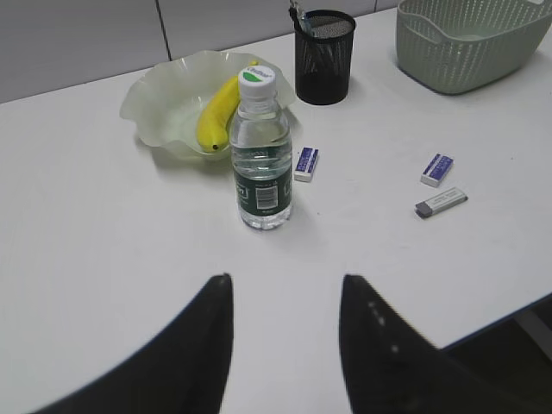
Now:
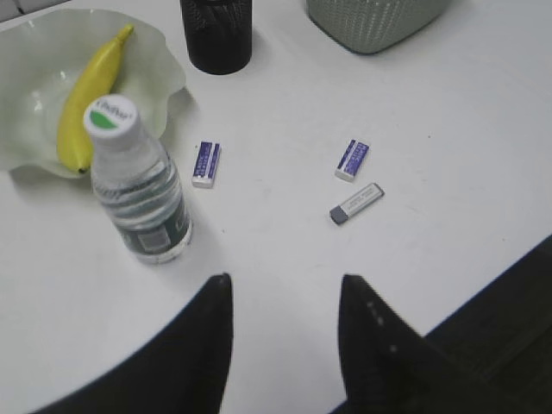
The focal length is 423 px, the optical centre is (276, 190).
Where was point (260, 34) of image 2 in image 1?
[356, 79]
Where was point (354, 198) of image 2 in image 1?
[439, 197]
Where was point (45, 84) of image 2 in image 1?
[184, 105]
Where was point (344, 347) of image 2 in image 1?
on the gripper
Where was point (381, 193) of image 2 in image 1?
[464, 196]
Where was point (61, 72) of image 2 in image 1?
[198, 96]
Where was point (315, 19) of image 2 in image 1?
[404, 69]
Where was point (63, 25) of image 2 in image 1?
[205, 63]
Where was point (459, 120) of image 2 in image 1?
[541, 147]
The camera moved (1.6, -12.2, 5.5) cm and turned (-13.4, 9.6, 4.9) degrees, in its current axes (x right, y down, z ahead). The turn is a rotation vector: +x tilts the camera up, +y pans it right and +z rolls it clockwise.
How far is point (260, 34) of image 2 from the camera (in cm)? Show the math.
In image 1: (356, 79)
Lens distortion: small
With the camera's turn undone = (356, 79) rotated by (13.4, -9.6, -4.9) degrees = (273, -37)
Disparity in y = -37 − 34 = -71 px
Pixels from centre = -37 − 190 = -227 px
Depth = (focal length × move down − pixels from centre × move ahead) / disparity = (423 × (-12.2) − (-227) × 5.5) / (-71) = (-5160.6 − (-1248.5)) / (-71) = -3912.1 / (-71) = 55.1 cm
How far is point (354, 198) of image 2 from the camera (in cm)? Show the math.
In image 1: (439, 197)
Lens distortion: small
With the camera's turn undone = (439, 197) rotated by (13.4, -9.6, -4.9) degrees = (361, 88)
Disparity in y = 88 − 198 = -110 px
Pixels from centre = 88 − 190 = -102 px
Depth = (focal length × move down − pixels from centre × move ahead) / disparity = (423 × (-12.2) − (-102) × 5.5) / (-110) = (-5160.6 − (-561)) / (-110) = -4599.6 / (-110) = 41.8 cm
